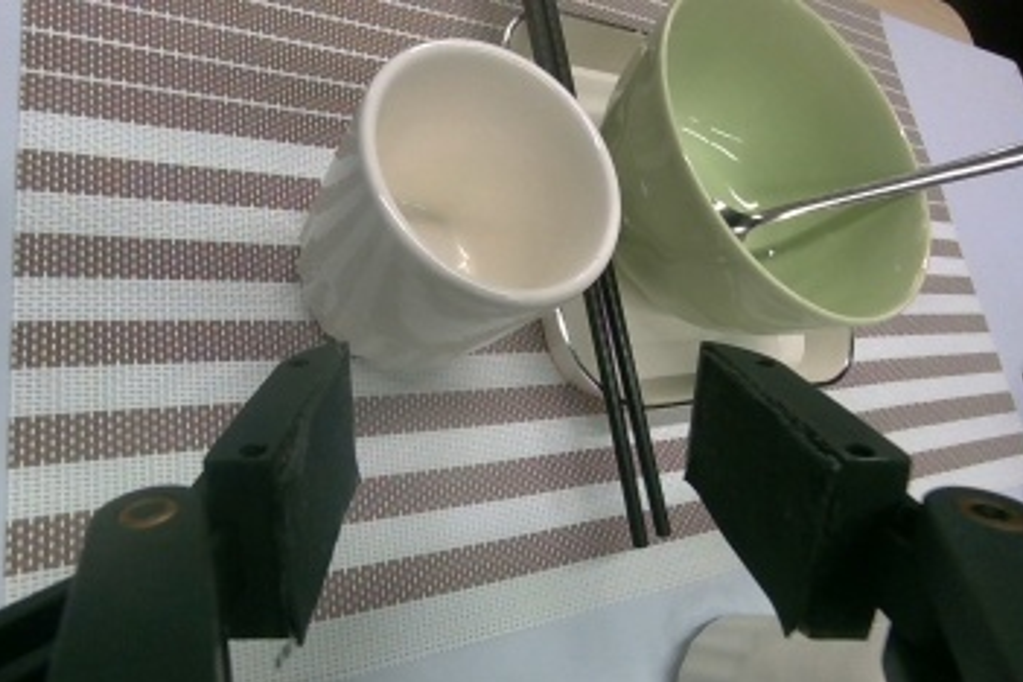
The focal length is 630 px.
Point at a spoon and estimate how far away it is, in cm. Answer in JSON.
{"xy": [963, 167], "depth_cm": 21.8}
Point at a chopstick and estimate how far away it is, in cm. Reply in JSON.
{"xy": [604, 304], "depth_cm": 20.1}
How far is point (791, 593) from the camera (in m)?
0.08
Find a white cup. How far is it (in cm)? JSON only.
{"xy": [461, 228], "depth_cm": 19.1}
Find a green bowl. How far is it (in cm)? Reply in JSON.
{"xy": [750, 123], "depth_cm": 24.8}
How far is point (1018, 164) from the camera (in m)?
0.22
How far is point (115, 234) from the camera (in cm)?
16.1
